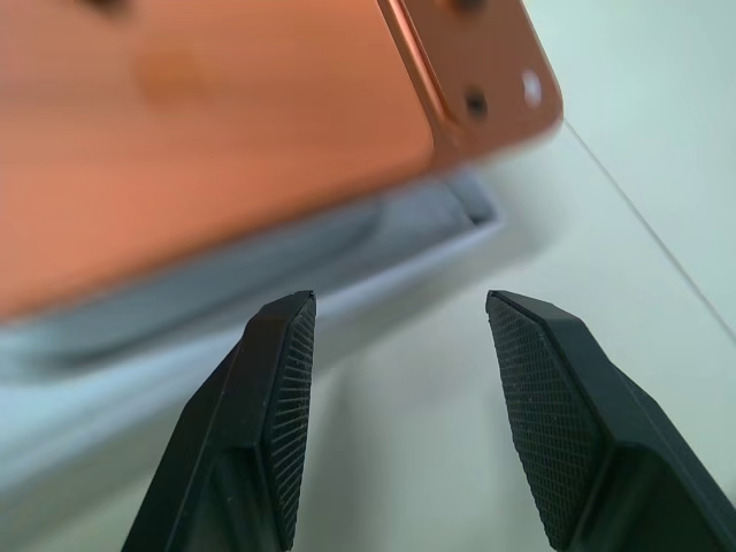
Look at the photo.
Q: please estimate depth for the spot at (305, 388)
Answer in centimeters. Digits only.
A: 8.2
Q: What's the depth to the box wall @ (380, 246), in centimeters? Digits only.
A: 15.5
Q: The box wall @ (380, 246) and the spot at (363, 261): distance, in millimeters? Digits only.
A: 9
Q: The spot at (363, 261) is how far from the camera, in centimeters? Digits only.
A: 15.0
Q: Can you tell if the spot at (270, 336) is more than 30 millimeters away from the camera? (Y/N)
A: Y
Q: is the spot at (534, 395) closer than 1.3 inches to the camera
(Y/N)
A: N
